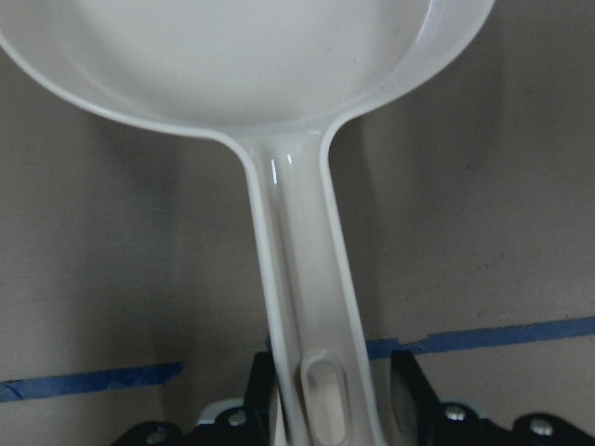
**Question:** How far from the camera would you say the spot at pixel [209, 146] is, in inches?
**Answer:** Roughly 8.5 in.

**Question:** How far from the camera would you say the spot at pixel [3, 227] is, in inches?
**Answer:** Roughly 8.2 in.

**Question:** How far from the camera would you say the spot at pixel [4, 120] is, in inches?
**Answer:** Roughly 8.2 in.

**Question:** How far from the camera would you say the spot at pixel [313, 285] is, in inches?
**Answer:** Roughly 6.2 in.

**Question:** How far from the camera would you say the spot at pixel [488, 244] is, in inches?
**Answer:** Roughly 9.0 in.

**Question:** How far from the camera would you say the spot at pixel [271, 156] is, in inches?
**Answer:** Roughly 6.6 in.

